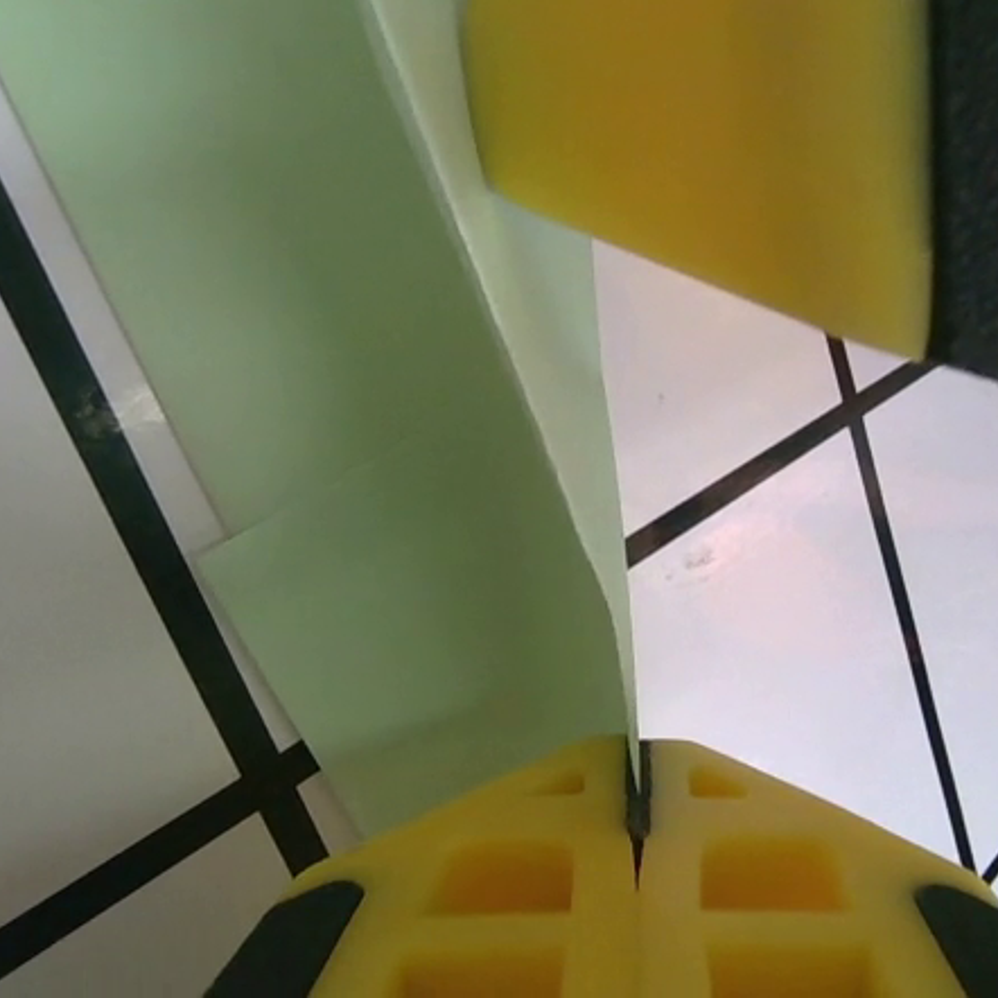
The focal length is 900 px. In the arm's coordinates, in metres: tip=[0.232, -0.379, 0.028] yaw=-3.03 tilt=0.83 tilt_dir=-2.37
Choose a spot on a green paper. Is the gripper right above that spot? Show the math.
Green paper: pixel (330, 321)
Going straight down, the gripper lands at: (535, 744)
Gap right in the picture ≈ -0.026 m
Gap up in the picture ≈ 0.048 m
Picture right, in the arm's axes = (cos(yaw), sin(yaw)) = (cos(-3.03), sin(-3.03)) = (-0.994, -0.111)
Picture up, in the arm's axes = (-sin(yaw), cos(yaw)) = (0.111, -0.994)
Move = gap right × picture right + gap up × picture up = -0.026 × (-0.994, -0.111) + 0.048 × (0.111, -0.994) = (0.031, -0.045) m
Goal = tip + move = (0.232, -0.379) + (0.031, -0.045) = (0.263, -0.424) m
Distance to move = √(0.031² + (-0.045)²) = 0.055 m
Lined up (within 0.02 m)? 0.055 ≥ 0.02, so no
